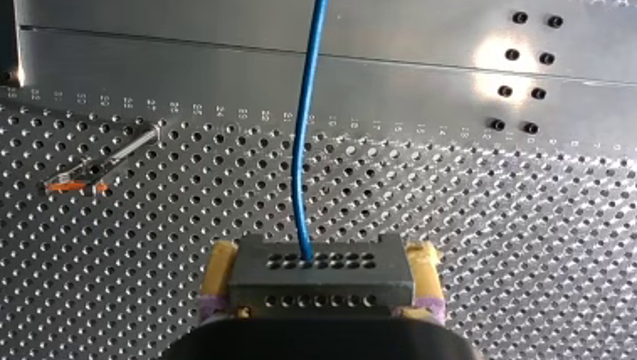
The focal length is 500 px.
[request] how far away is the spot at (101, 116) from the camera in this shot
[reply] 0.428m
[request] how far the spot at (145, 182) from the spot at (42, 66)
[reply] 0.123m
[request] How far from the camera would you say the spot at (271, 76) is?
[reply] 0.426m
[request] the depth at the spot at (572, 130)?
[reply] 0.451m
[request] What depth would a depth sensor at the camera report for the spot at (323, 177)?
[reply] 0.463m
